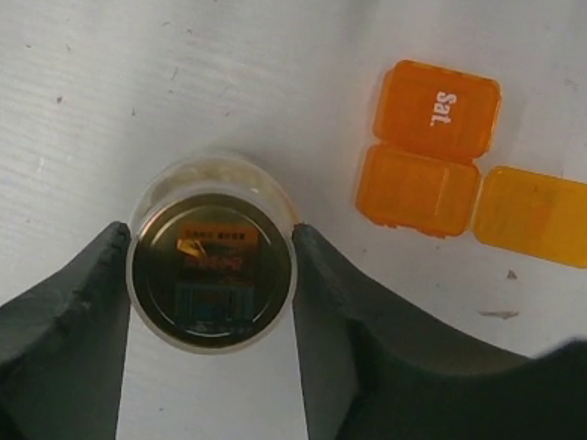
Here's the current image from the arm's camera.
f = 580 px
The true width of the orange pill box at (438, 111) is 4cm.
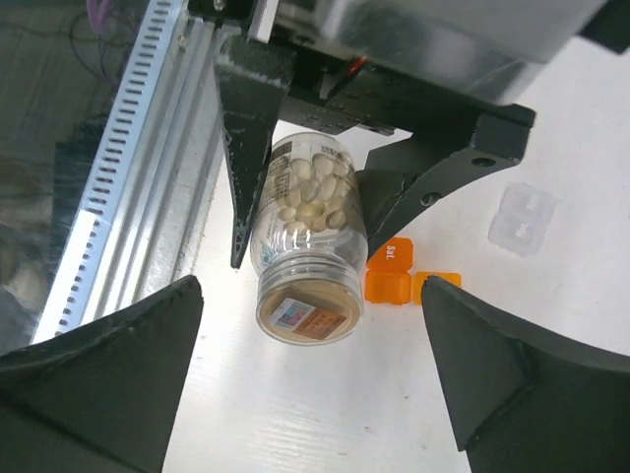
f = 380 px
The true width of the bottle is 5cm.
